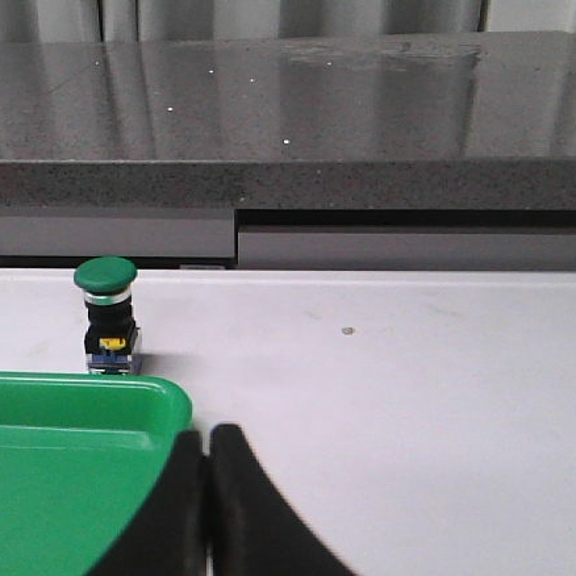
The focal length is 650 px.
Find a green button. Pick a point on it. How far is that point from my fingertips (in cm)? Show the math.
Where the fingertips would meet: at (218, 478), depth ≈ 11.7 cm
Green button: at (105, 275), depth ≈ 38.7 cm
Forward = object depth - fingertip depth = 38.7 - 11.7 = 27.0 cm
Right of the fingertips ≈ -6.1 cm
Down from the fingertips ≈ -4.7 cm
Distance = sqrt(forward^2 + right^2 + down^2) = sqrt(27.0^2 + (-6.1)^2 + (-4.7)^2) = 28.1 cm
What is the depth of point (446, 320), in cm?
47.1
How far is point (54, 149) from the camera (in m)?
0.543
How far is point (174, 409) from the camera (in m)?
0.364
